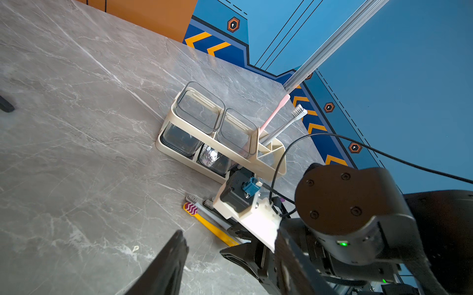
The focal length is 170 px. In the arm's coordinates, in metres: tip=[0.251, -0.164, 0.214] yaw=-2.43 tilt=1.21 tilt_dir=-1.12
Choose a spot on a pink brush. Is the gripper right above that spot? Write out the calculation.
Pink brush: pixel (283, 100)
Where the gripper would land: (148, 264)
Error right in the picture ≈ 0.121 m
Error up in the picture ≈ 0.219 m
Picture right, in the arm's axes = (cos(yaw), sin(yaw)) = (cos(-2.43), sin(-2.43)) = (-0.757, -0.653)
Picture up, in the arm's axes = (-sin(yaw), cos(yaw)) = (0.653, -0.757)
Move = error right × picture right + error up × picture up = 0.121 × (-0.757, -0.653) + 0.219 × (0.653, -0.757) = (0.051, -0.245) m
New position = tip + move = (0.251, -0.164) + (0.051, -0.245) = (0.302, -0.409) m
Length of the move = √(0.051² + (-0.245)²) = 0.250 m
Lined up (within 0.02 m)? 0.250 ≥ 0.02, so no
